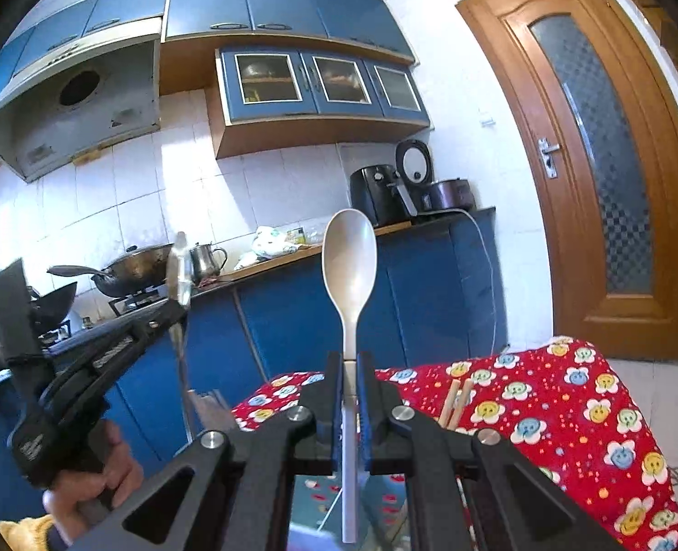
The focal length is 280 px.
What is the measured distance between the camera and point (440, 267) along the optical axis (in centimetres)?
103.3

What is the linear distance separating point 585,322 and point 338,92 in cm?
153.9

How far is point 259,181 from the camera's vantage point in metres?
1.195

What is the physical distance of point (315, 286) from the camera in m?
0.760

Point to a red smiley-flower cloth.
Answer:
(574, 410)

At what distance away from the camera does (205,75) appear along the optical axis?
3.033ft

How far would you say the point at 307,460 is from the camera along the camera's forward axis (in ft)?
0.210

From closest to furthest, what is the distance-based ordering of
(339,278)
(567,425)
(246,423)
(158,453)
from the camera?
1. (339,278)
2. (567,425)
3. (246,423)
4. (158,453)

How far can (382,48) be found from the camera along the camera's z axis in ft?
3.631

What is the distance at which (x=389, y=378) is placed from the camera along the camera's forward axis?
407 millimetres

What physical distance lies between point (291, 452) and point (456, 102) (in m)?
1.612

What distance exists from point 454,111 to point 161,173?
1.456 metres

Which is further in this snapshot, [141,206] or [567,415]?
[141,206]

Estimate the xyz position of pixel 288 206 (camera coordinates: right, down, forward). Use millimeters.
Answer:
(-235, -320, 1262)

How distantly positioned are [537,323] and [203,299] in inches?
58.25

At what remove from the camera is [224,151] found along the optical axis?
1.046 m

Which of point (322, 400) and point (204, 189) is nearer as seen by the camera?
point (322, 400)

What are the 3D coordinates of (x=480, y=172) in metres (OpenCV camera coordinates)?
(0.719, -0.536, 1.234)
